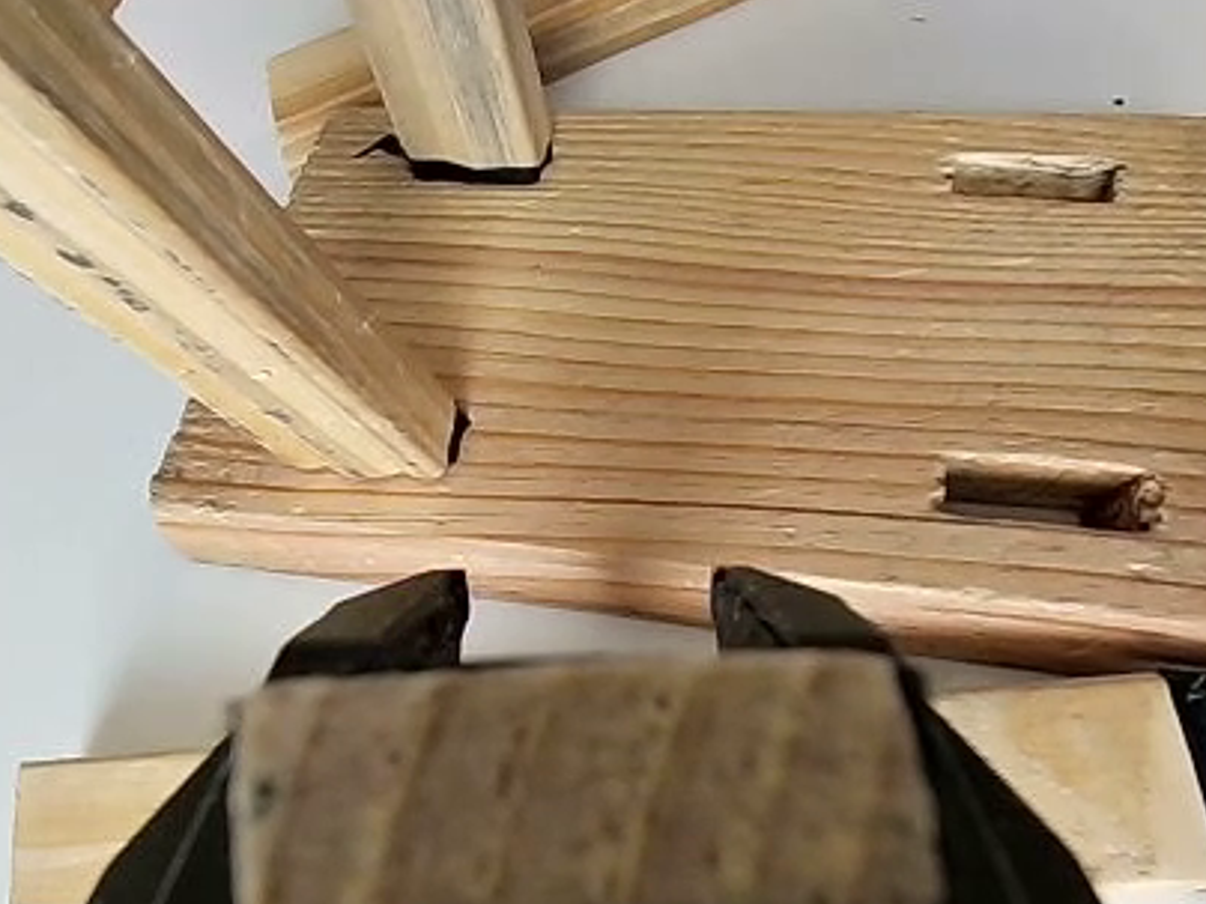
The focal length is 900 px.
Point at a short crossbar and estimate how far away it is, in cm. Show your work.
Position in the image: (577, 798)
Opposite edges: (230, 821), (924, 787)
Size in pixels = sqrt((924 - 230)^2 + (821 - 787)^2) = 695 px
True size: about 4.5 cm
Distance from the camera = focal length * true size / size in pixels = 900 * 4.5 / 695 = 5.8 cm
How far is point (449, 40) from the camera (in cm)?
18.3
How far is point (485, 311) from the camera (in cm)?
19.4
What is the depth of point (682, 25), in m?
0.260
